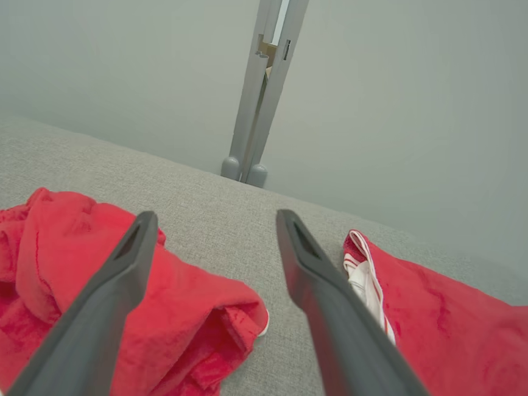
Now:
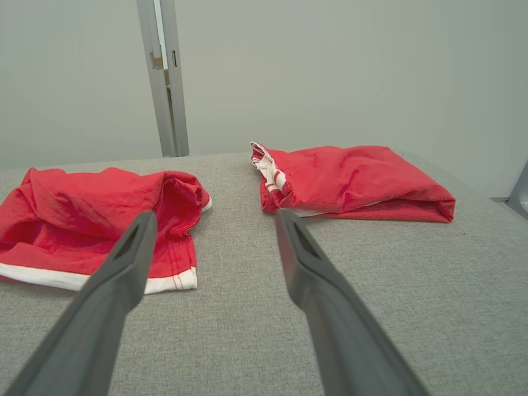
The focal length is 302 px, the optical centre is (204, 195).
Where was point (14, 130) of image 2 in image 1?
[82, 73]
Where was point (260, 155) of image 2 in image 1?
[360, 255]
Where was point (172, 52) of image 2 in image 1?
[287, 41]
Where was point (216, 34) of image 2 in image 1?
[352, 37]
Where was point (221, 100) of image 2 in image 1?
[323, 118]
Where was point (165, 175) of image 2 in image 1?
[216, 306]
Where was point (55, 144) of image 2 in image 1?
[119, 102]
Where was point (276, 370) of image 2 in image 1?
out of view
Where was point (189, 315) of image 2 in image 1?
out of view
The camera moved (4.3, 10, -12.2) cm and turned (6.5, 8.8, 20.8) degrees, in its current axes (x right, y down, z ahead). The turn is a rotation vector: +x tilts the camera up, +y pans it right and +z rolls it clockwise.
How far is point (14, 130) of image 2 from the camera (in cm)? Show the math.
In image 1: (82, 73)
Lens distortion: small
Corrected for the turn = (82, 73) rotated by (-6.5, -8.8, -20.8) degrees = (-3, 164)
Shift in y = 164 - 130 = 34 px
Pixels from centre = 164 - 195 = -31 px
Depth = (focal length * move down - pixels from centre * move ahead) / shift = (302 * 10 - (-31) * (-12.2)) / 34 = (3020 - 378.2) / 34 = 2641.8 / 34 = 77.7 cm
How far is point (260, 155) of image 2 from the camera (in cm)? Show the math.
In image 1: (360, 255)
Lens distortion: small
Corrected for the turn = (360, 255) rotated by (-6.5, -8.8, -20.8) degrees = (324, 236)
Shift in y = 236 - 155 = 81 px
Pixels from centre = 236 - 195 = 41 px
Depth = (focal length * move down - pixels from centre * move ahead) / shift = (302 * 10 - 41 * (-12.2)) / 81 = (3020 - (-500.2)) / 81 = 3520.2 / 81 = 43.5 cm
